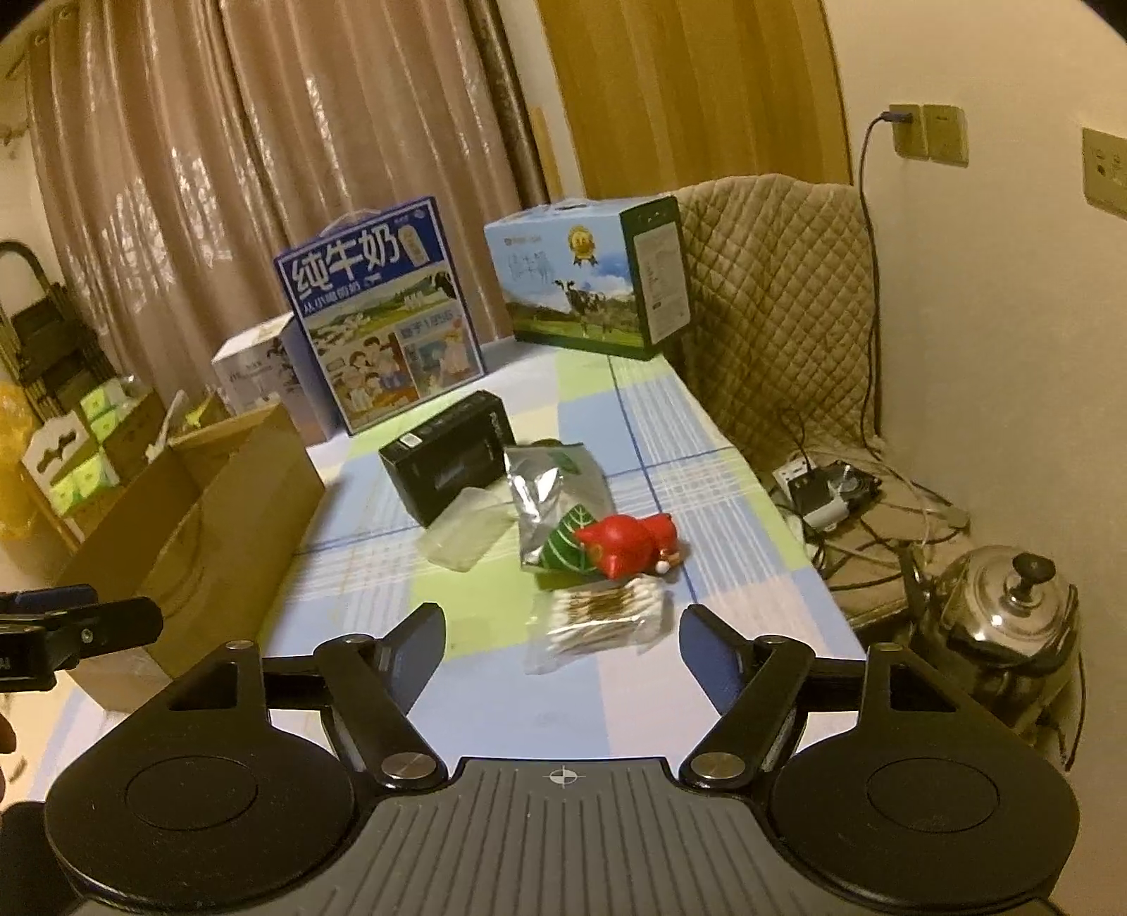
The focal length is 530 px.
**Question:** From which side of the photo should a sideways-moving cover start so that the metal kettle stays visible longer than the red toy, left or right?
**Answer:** Left.

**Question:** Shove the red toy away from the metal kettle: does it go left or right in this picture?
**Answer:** Left.

